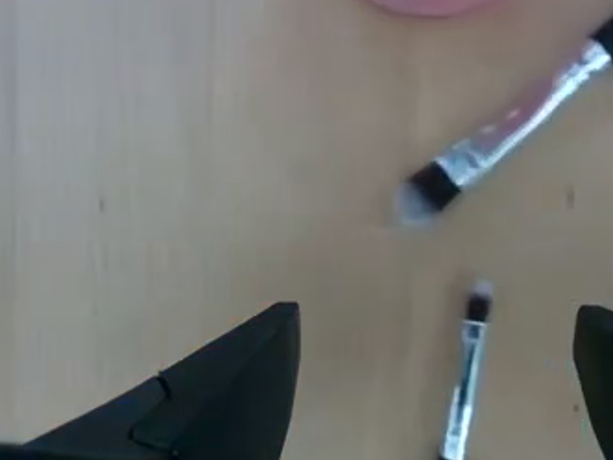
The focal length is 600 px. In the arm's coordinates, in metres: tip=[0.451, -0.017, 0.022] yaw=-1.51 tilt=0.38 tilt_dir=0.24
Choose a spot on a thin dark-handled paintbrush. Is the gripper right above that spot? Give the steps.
Thin dark-handled paintbrush: at (456, 414)
Going straight down, the gripper lands at: (434, 316)
Error right in the picture: about 0.005 m
Error up in the picture: about -0.021 m
Picture right, in the arm's axes = (cos(yaw), sin(yaw)) = (cos(-1.51), sin(-1.51)) = (0.061, -0.998)
Picture up, in the arm's axes = (-sin(yaw), cos(yaw)) = (0.998, 0.061)
Move = error right * picture right + error up * picture up = 0.005 * (0.061, -0.998) + (-0.021) * (0.998, 0.061) = (-0.021, -0.006) m
Target = tip + move = (0.451, -0.017) + (-0.021, -0.006) = (0.430, -0.023) m
Length of the move = sqrt((-0.021)^2 + (-0.006)^2) = 0.022 m
Lined up (within 0.02 m)? 0.022 >= 0.02, so no
